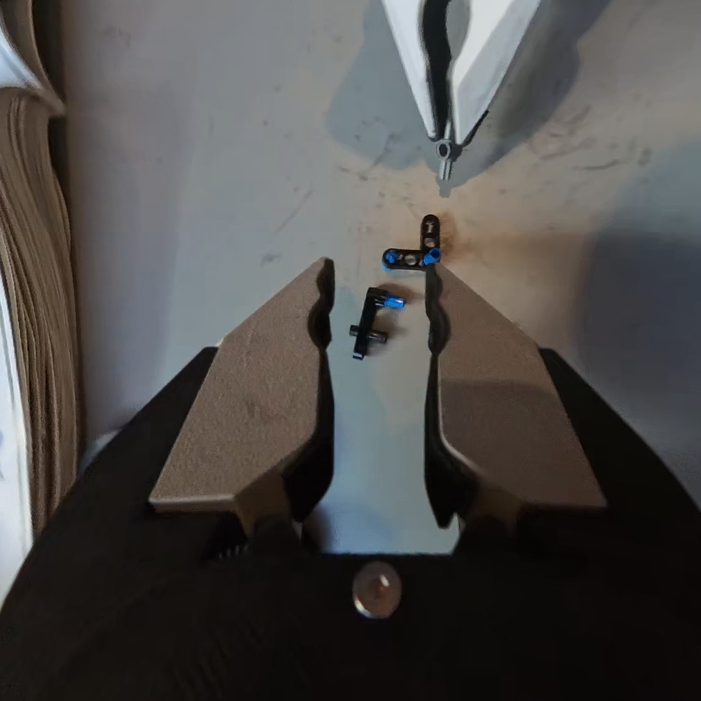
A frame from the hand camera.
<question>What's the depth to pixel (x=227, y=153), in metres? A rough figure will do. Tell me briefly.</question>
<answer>Approximately 0.19 meters.</answer>
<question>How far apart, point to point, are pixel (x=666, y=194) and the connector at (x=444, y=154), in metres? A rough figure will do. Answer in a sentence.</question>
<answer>It's about 0.09 meters.</answer>
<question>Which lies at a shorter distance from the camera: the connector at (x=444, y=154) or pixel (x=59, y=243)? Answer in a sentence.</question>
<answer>That would be the connector at (x=444, y=154).</answer>
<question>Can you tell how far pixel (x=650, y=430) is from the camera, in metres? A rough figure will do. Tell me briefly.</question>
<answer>Around 0.15 meters.</answer>
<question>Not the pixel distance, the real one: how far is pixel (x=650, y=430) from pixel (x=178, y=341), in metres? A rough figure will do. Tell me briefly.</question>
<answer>~0.20 meters</answer>
